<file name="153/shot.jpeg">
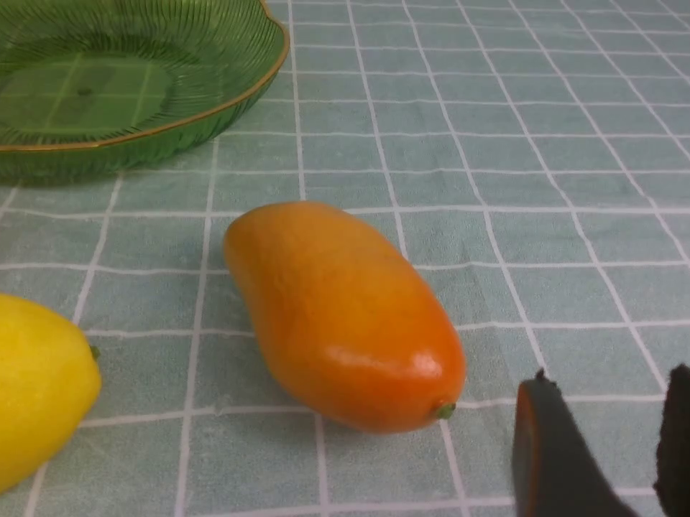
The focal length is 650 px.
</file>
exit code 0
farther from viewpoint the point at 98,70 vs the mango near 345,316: the point at 98,70
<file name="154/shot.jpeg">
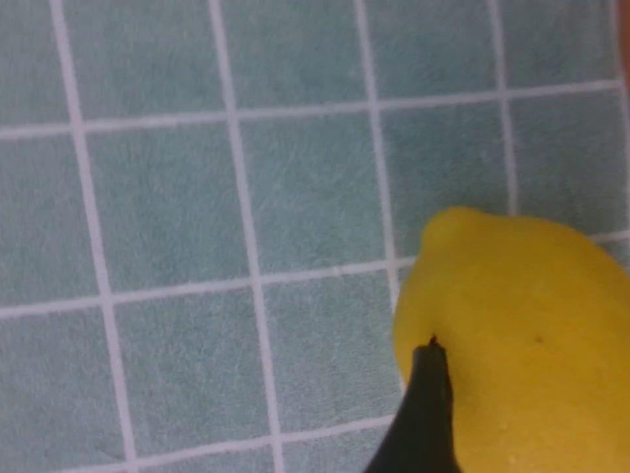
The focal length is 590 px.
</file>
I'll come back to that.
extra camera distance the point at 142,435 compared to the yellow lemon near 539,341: 0.052 m
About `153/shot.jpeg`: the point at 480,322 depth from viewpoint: 0.286 m
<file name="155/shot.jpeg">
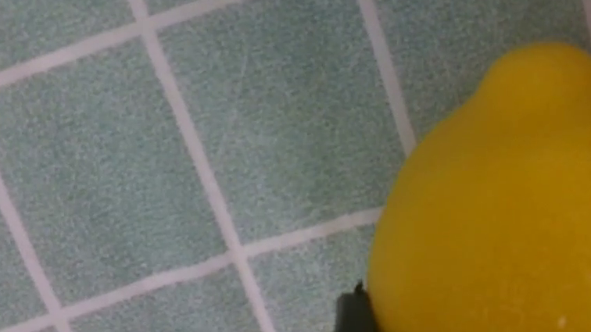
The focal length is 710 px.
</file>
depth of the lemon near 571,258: 0.086 m
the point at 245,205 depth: 0.140 m
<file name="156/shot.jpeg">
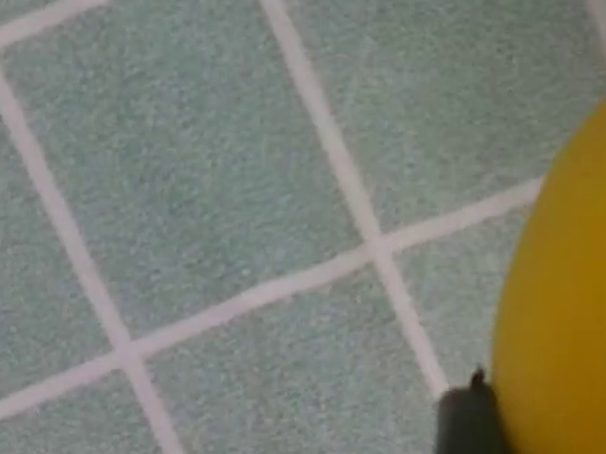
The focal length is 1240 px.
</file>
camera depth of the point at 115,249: 0.178 m
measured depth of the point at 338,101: 0.171 m
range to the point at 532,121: 0.170 m
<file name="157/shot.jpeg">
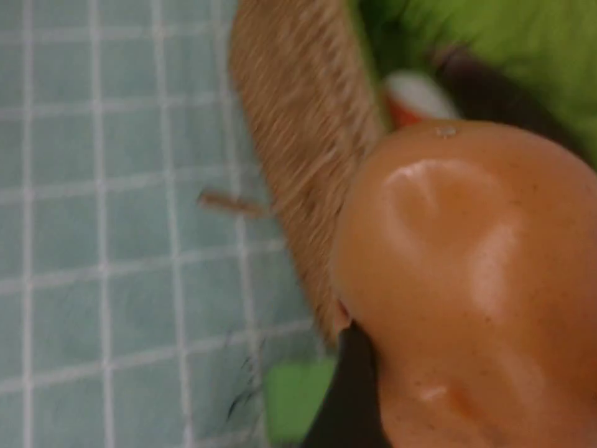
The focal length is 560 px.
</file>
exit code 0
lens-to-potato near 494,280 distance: 0.092 m
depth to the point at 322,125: 0.274 m
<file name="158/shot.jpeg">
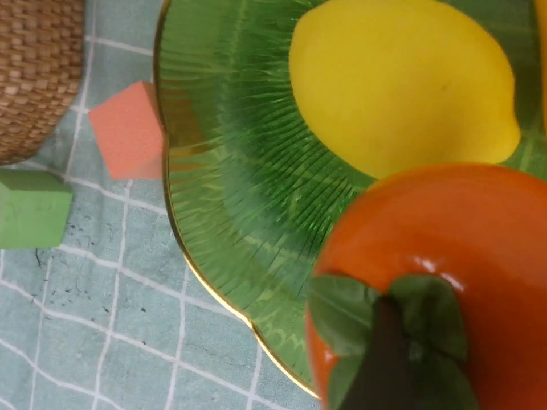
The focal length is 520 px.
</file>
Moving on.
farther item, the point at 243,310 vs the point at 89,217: the point at 89,217
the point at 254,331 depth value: 0.223 m
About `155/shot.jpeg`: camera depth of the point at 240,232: 0.141 m
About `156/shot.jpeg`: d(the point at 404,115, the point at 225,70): 0.026 m
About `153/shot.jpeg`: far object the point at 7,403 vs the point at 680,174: the point at 680,174
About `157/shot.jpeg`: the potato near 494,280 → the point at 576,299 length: 0.013 m
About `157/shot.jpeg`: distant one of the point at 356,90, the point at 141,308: the point at 141,308
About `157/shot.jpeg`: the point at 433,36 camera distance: 0.389 m
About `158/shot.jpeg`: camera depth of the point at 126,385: 0.306 m
